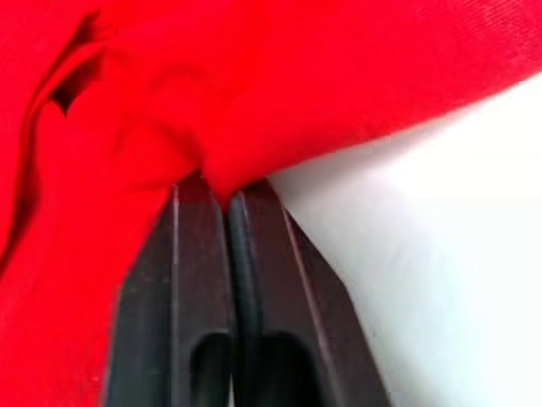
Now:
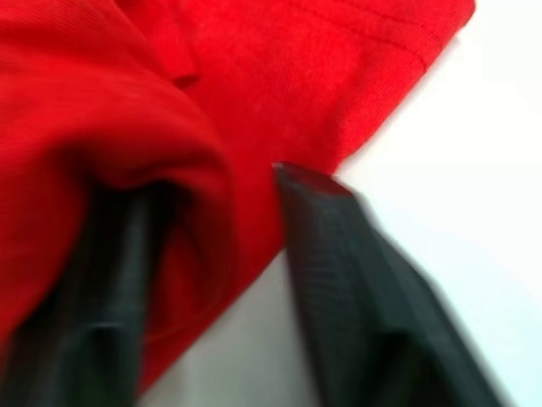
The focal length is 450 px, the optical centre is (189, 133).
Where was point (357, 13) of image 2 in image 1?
out of view
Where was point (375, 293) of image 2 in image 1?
on the gripper
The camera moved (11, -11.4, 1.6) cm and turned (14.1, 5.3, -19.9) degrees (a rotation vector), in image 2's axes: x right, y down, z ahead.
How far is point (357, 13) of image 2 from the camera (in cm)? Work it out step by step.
Same point in image 1: out of view, so can't triangulate
Estimated depth ≈ 11.2 cm
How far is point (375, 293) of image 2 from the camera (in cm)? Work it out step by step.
Same point in image 1: it moves with the camera, so can't triangulate
Estimated depth ≈ 6.1 cm
